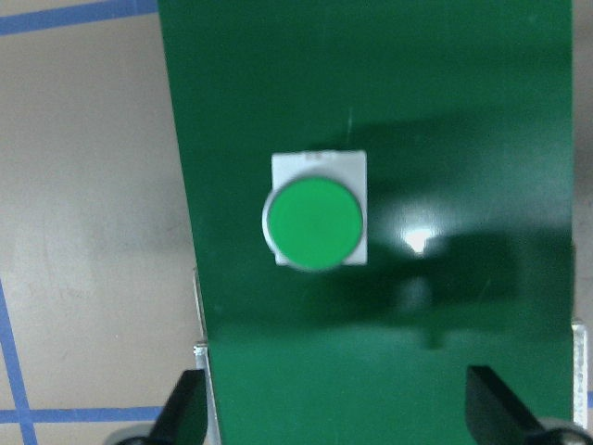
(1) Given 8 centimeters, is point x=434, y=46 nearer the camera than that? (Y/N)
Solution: N
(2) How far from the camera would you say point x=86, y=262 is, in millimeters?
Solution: 259 millimeters
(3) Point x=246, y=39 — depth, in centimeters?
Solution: 16.1 centimeters
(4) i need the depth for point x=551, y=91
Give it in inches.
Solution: 6.1 inches
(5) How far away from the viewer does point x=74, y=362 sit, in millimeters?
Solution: 271 millimeters
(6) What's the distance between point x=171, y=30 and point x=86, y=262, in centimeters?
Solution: 16.0 centimeters
